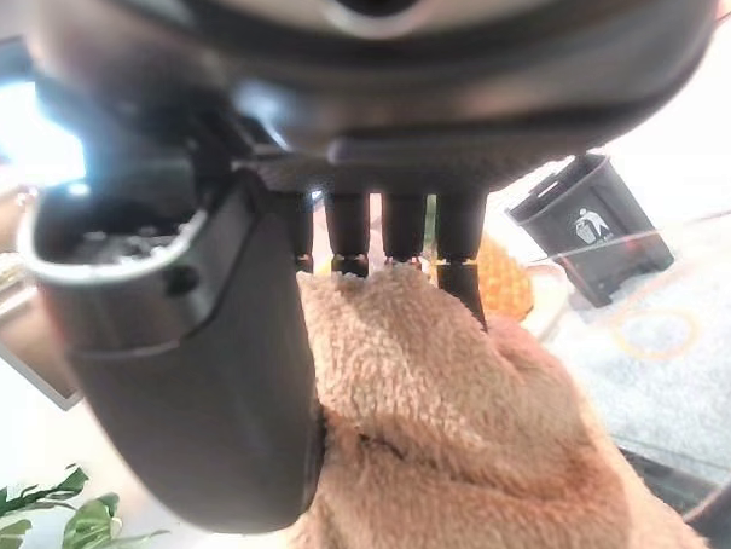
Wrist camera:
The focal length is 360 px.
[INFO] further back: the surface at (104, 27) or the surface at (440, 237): surface at (440, 237)
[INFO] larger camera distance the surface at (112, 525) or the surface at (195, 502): surface at (112, 525)
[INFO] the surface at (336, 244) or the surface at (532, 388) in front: surface at (532, 388)
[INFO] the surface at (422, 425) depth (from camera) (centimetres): 7.1
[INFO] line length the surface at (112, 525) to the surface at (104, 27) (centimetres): 153.4
